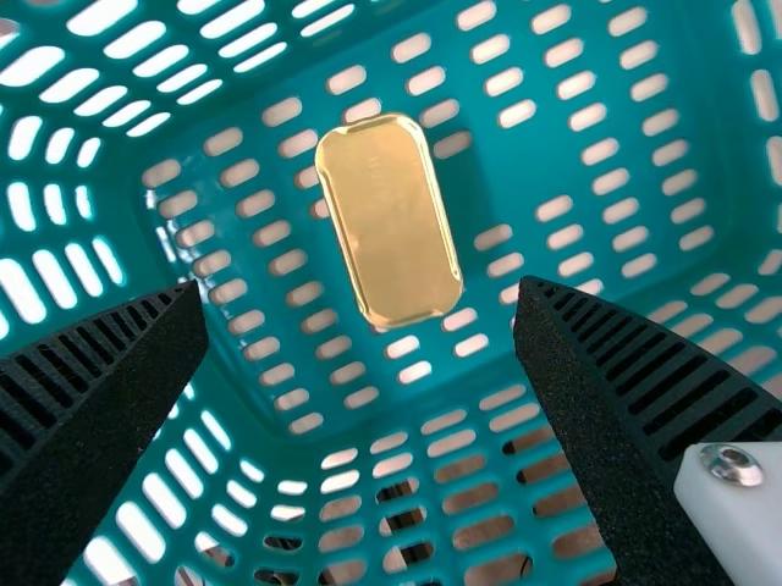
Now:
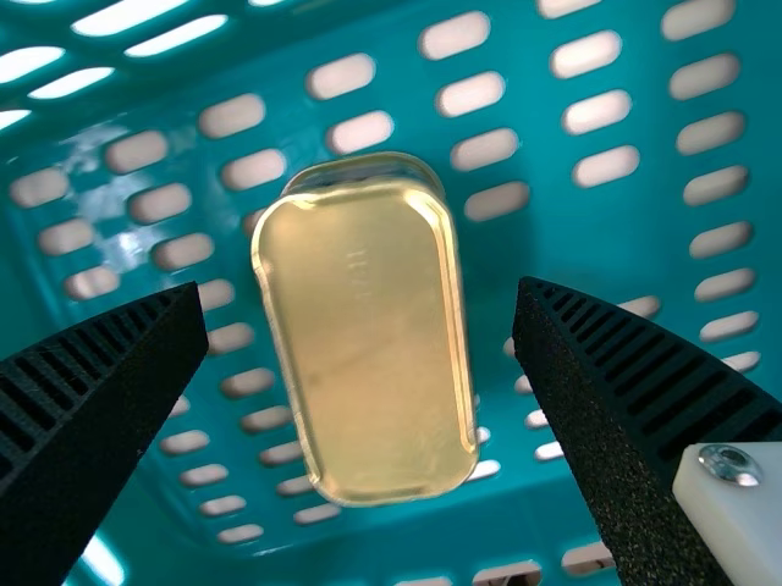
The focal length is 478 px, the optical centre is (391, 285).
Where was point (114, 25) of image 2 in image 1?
[232, 52]
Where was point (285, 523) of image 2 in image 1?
[338, 408]
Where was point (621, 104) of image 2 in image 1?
[517, 73]
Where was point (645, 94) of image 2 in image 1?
[530, 66]
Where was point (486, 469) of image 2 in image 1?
[478, 343]
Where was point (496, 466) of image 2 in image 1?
[485, 341]
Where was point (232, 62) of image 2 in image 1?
[280, 78]
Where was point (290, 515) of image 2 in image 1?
[341, 401]
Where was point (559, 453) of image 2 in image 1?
hidden
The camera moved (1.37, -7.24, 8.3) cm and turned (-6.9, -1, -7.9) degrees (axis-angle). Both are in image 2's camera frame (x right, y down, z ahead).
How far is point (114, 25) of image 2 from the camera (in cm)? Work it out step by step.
Match in image 1: (232, 52)
Lens distortion: small
Corrected for the turn = (232, 52) rotated by (6.9, 1, 7.9) degrees = (270, -44)
Shift in x = 270 − 114 = 156 px
Pixels from centre = 270 − 391 = -121 px
Depth = (focal length × move right − pixels from centre × move ahead) ÷ shift = (478 × 1.37 − (-121) × 8.3) ÷ 156 = (654.86 − (-1004.3)) ÷ 156 = 1659.16 ÷ 156 = 10.6 cm
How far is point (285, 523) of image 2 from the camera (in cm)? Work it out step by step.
Match in image 1: (338, 408)
Lens distortion: small
Corrected for the turn = (338, 408) rotated by (6.9, 1, 7.9) degrees = (335, 341)
Shift in y = 341 − 523 = -182 px
Pixels from centre = 341 − 285 = 56 px
Depth = (focal length × move down − pixels from centre × move ahead) ÷ shift = (478 × (-7.24) − 56 × 8.3) ÷ (-182) = (-3460.72 − 464.8) ÷ (-182) = -3925.52 ÷ (-182) = 21.6 cm
